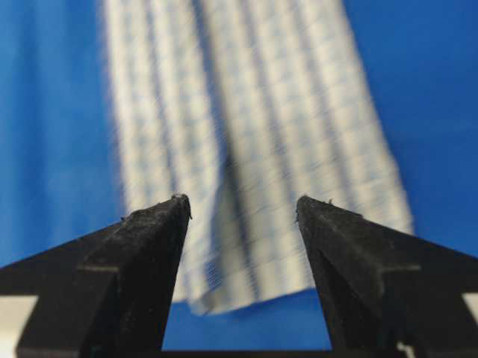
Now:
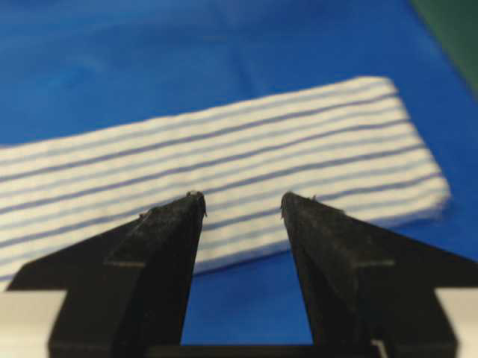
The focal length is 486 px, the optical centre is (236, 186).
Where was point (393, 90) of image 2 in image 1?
out of view
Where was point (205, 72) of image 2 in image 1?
out of view
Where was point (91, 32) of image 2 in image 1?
out of view
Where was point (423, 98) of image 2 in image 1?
out of view
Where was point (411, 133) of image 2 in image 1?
out of view
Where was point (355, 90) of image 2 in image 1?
out of view
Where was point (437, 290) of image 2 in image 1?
on the gripper
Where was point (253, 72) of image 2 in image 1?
out of view
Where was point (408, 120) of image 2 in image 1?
out of view
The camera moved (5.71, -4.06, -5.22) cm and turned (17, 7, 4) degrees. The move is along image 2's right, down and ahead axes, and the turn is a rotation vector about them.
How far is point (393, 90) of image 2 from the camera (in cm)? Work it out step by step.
Match in image 1: out of view, so can't triangulate
Depth by eye ≈ 42.4 cm
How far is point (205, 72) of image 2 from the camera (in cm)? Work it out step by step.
Match in image 1: out of view, so can't triangulate
Depth by eye ≈ 43.6 cm
